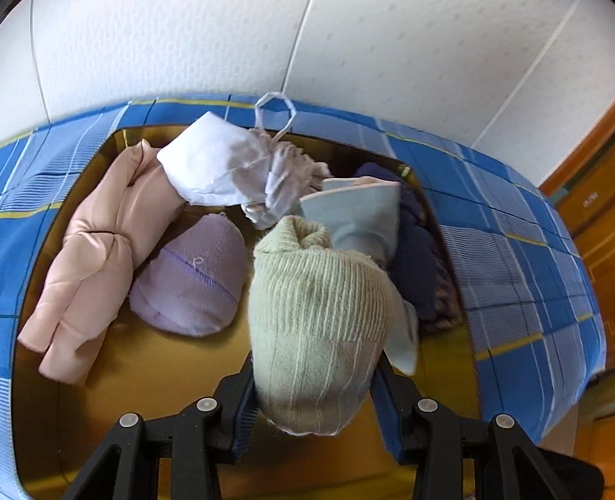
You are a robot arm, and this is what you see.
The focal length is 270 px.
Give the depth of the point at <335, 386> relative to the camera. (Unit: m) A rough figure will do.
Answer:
Somewhere near 0.09 m.
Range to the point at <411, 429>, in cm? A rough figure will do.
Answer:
6 cm, roughly.
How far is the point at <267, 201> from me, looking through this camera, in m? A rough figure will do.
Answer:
That's 0.17 m.
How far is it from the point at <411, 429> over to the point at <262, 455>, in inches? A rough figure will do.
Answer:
Looks like 4 in.
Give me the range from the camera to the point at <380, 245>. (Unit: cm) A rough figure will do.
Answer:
Around 18 cm.
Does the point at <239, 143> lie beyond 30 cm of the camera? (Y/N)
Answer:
N.
